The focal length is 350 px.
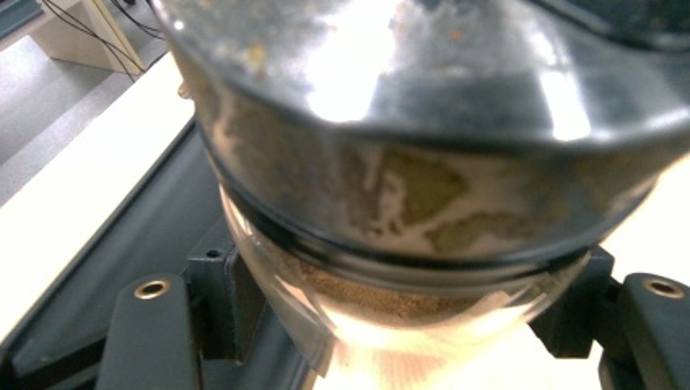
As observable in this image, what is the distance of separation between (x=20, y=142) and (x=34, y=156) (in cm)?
13.0

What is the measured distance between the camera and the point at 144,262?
0.249m

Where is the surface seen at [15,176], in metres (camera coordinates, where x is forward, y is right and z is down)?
(1.187, -1.116, -0.064)

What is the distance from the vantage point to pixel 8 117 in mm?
1384

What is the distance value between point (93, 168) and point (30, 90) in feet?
5.531

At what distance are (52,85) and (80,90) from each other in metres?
0.154

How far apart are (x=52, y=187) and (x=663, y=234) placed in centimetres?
44.5

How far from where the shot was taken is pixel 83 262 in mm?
251

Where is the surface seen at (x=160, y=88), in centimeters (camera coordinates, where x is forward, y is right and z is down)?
(35.2, -18.5, -10.7)

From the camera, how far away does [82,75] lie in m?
1.515

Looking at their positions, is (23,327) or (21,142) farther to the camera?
(21,142)

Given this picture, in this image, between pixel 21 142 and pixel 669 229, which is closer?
pixel 669 229

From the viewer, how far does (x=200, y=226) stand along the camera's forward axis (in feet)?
0.853

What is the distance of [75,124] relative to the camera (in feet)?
4.336

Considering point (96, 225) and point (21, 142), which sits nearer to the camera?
point (96, 225)

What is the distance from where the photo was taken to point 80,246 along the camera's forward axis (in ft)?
0.830

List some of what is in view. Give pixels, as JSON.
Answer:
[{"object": "jar", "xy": [407, 202]}]

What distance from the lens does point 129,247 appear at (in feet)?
0.837
